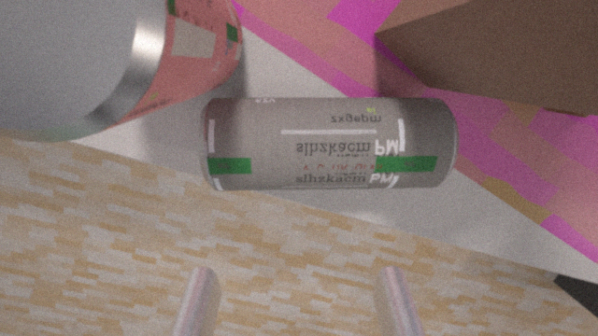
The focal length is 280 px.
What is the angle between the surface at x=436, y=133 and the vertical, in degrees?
63 degrees.
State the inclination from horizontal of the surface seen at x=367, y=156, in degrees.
2 degrees.
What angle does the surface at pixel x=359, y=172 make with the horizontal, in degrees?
18 degrees.
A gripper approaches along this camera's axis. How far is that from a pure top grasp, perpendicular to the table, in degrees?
20 degrees.
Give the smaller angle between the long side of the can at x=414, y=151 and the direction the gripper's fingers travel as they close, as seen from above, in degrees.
0 degrees.
